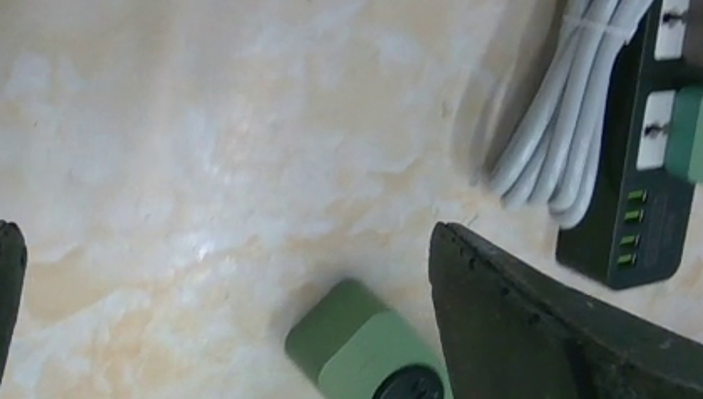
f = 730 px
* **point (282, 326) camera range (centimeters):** 31.6
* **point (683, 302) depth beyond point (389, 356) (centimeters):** 13.7
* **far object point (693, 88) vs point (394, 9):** point (693, 88)
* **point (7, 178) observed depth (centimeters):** 23.7
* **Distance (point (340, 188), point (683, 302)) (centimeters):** 24.4
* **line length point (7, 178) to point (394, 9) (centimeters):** 16.3
